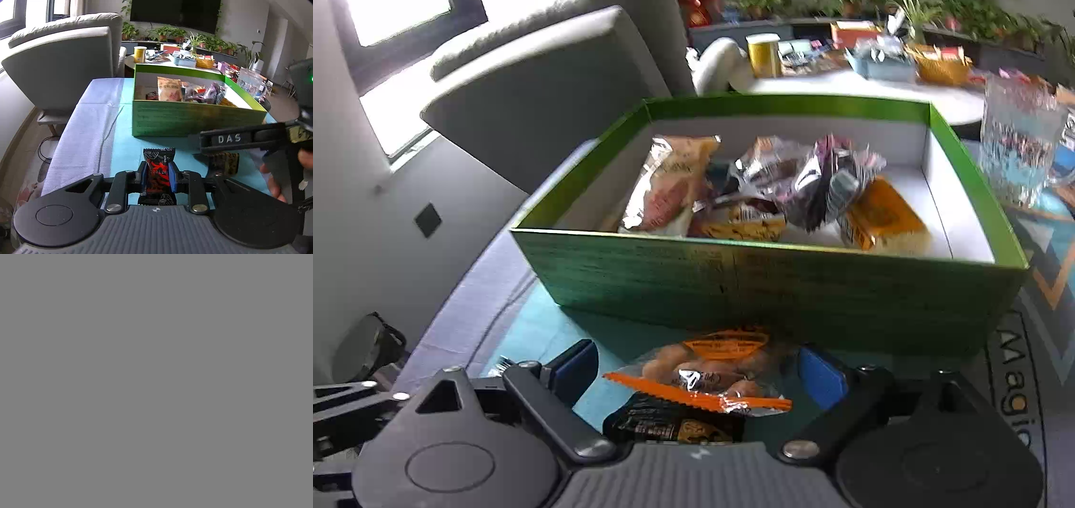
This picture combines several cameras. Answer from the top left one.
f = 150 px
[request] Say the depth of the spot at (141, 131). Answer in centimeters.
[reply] It's about 24.4 centimeters away.
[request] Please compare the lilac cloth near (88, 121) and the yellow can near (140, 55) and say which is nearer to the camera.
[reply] The closer one is the lilac cloth.
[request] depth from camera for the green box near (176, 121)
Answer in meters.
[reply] About 0.237 meters.
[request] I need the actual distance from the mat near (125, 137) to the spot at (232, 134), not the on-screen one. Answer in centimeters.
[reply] Somewhere around 17.2 centimeters.
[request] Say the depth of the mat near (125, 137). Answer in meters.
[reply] Looks like 0.246 meters.
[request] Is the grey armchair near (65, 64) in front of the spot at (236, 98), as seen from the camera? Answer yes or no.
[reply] no
